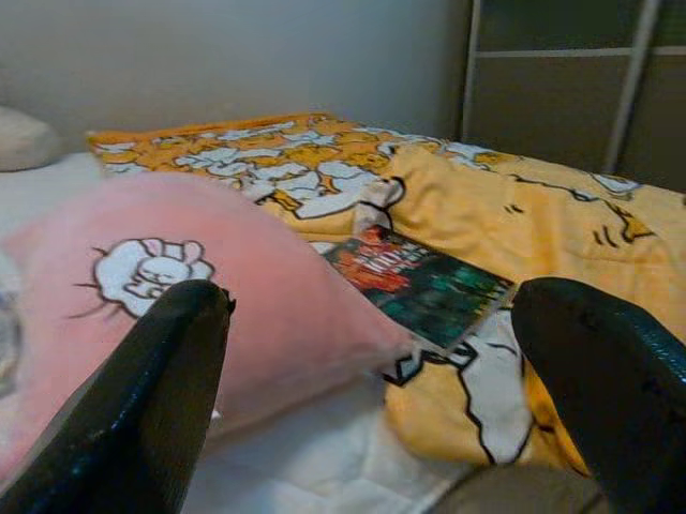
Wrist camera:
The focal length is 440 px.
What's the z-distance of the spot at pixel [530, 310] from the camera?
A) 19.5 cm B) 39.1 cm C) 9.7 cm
C) 9.7 cm
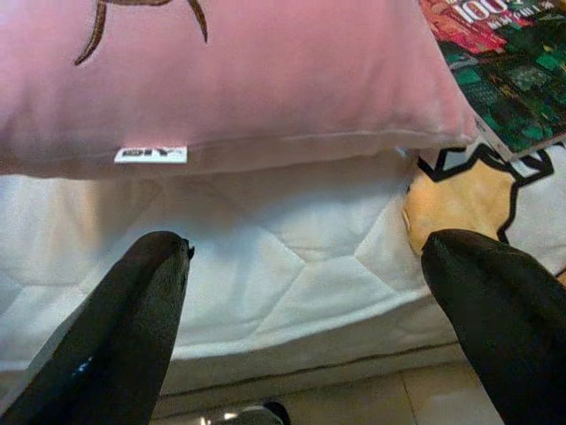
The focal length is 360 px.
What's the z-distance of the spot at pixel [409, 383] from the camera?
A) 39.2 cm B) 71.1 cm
B) 71.1 cm
